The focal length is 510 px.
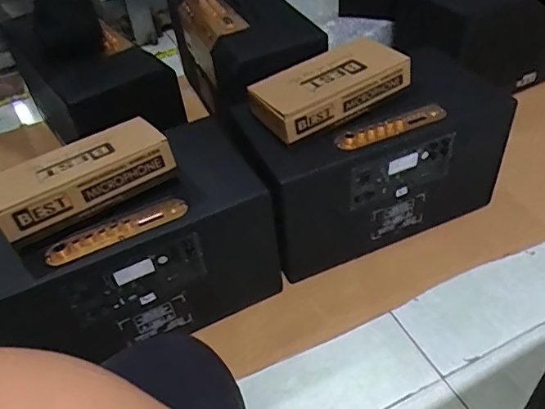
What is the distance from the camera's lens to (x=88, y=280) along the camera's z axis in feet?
2.64

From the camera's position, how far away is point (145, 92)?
1128 mm

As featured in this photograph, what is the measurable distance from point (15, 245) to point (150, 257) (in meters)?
0.20

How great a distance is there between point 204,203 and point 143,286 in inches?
7.09

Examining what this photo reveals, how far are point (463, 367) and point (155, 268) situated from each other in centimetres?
57.2

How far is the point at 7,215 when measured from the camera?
0.75 metres

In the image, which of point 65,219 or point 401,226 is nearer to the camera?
point 65,219

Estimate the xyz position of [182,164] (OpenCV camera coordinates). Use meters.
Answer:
(-0.152, -0.067, 0.860)

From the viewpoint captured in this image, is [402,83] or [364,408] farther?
[402,83]

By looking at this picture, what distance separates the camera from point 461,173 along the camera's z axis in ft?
3.62

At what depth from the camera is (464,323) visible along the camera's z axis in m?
0.98

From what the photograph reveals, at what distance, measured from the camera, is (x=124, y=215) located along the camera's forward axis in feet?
2.76

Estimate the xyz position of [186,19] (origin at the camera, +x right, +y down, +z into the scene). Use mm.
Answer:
(-254, -551, 1518)

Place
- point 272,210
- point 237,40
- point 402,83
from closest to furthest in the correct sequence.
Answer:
point 272,210
point 402,83
point 237,40

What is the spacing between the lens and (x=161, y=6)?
2028 mm

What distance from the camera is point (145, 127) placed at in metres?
0.84

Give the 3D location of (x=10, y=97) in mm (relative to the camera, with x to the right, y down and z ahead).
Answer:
(-1009, -411, 1965)

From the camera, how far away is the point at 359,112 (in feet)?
3.17

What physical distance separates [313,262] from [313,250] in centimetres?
3.3

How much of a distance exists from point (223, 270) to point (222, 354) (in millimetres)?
157

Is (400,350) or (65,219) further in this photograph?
(400,350)

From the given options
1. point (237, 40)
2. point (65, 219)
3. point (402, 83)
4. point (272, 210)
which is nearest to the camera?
point (65, 219)

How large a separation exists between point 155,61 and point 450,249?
2.489ft
